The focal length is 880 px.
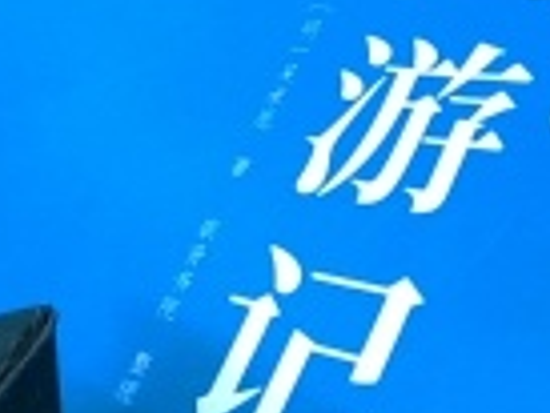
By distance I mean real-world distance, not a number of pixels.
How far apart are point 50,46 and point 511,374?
8.5cm

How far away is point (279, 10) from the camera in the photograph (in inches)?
4.49

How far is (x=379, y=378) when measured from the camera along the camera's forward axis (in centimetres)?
8.5

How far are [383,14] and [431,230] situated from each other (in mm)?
30

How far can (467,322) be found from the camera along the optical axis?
8.4cm

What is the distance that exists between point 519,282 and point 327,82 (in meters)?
0.04

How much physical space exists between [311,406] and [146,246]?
29 mm

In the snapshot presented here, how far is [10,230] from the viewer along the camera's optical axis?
0.11m

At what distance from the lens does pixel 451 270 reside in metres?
0.09

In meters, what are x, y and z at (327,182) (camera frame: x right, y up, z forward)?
(0.006, 0.002, 0.097)

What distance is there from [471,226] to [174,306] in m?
0.03

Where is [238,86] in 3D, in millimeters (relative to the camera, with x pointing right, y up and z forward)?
(-4, 14, 109)

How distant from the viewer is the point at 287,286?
0.304ft

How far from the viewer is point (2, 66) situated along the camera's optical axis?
13.4 centimetres

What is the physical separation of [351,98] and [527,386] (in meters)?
0.04

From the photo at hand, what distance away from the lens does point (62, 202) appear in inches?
4.40

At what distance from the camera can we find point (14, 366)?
0.08m

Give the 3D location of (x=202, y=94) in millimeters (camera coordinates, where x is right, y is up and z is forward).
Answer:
(-9, 14, 111)
